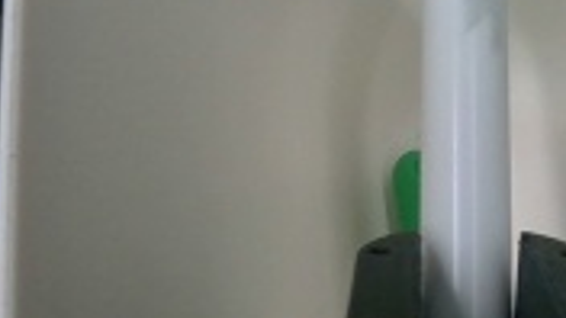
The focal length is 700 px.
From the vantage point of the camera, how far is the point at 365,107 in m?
0.18

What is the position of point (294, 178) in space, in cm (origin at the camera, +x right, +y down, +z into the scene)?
(0.3, 0.4, 14.1)

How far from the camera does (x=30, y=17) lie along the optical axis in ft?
0.28

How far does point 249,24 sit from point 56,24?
0.174 feet

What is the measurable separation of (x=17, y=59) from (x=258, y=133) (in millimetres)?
56

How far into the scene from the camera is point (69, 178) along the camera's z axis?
0.08m

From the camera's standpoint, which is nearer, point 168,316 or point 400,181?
point 168,316

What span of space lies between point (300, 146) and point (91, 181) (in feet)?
0.22

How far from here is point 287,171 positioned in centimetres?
13.9

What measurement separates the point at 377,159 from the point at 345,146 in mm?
20

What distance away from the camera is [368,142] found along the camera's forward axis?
18.3 cm

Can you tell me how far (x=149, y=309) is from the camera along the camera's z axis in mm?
91

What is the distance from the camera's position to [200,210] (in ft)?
0.35

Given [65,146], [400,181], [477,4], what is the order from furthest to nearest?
[400,181] → [477,4] → [65,146]

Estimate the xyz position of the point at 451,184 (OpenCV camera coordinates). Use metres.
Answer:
(0.026, 0.004, 0.105)

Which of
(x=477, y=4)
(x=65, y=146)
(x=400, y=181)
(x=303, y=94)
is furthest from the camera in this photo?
(x=400, y=181)

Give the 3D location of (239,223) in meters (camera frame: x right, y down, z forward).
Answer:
(-0.007, 0.011, 0.117)

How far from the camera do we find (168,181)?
10.1 centimetres

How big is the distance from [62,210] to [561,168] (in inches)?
6.08

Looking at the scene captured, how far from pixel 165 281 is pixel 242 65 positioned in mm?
49

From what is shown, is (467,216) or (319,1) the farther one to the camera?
(319,1)

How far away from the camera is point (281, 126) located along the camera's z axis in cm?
14.1

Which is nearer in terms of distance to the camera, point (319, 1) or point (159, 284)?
point (159, 284)
